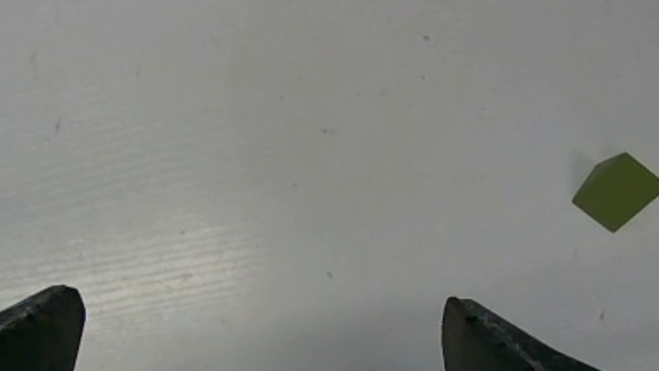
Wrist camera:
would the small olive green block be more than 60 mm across No.
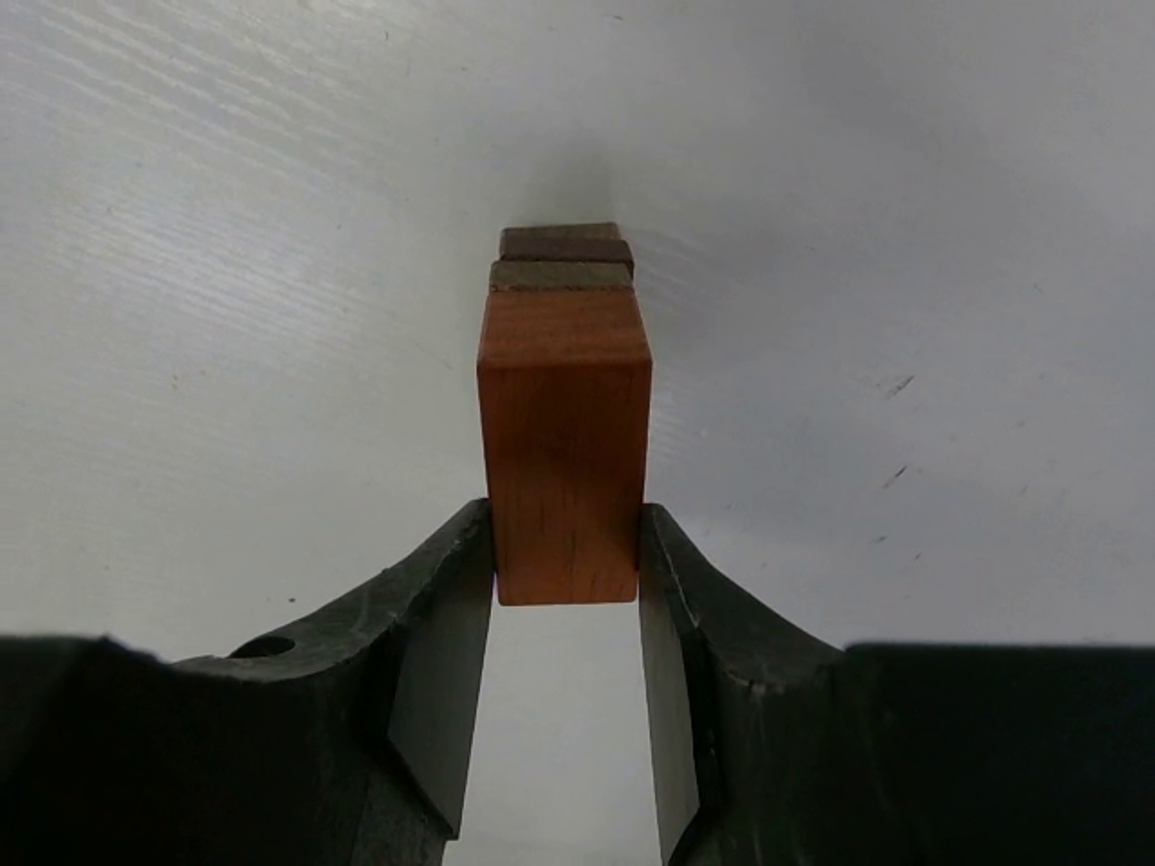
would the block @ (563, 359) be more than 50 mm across No.
